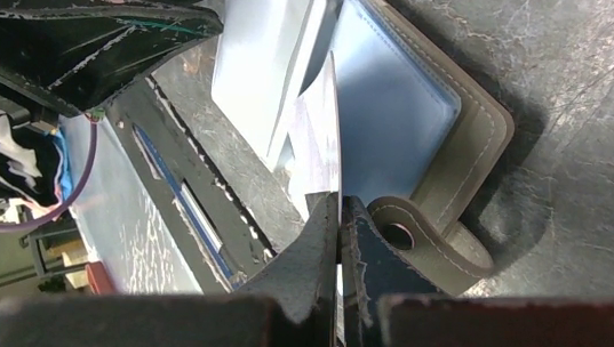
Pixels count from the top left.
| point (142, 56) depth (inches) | 9.1 |
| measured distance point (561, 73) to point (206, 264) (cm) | 30.1 |
